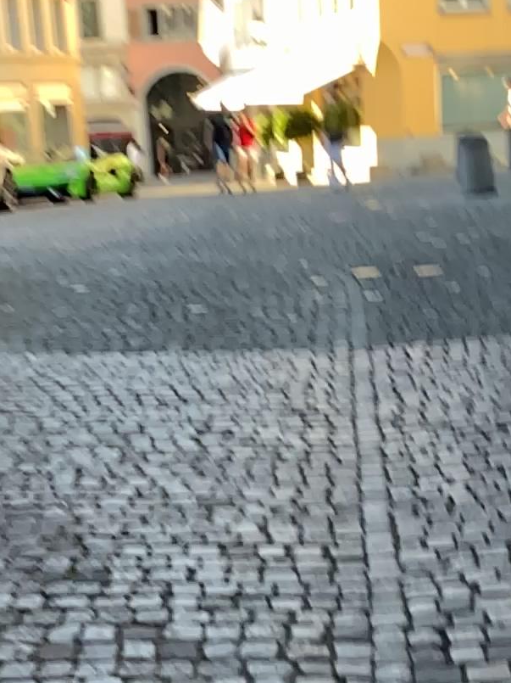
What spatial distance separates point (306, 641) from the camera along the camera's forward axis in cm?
308

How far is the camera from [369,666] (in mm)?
2921

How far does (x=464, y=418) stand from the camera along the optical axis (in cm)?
482

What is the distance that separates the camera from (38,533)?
12.8 feet
